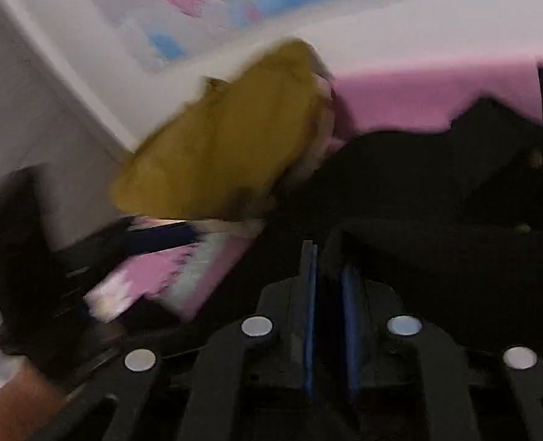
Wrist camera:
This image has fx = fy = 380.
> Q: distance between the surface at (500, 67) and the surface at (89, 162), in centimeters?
154.2
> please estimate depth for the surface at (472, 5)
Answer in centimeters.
26.7
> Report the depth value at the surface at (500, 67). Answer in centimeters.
29.6
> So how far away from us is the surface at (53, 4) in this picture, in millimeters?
902
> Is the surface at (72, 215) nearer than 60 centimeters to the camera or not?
no
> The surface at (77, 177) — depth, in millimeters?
1458
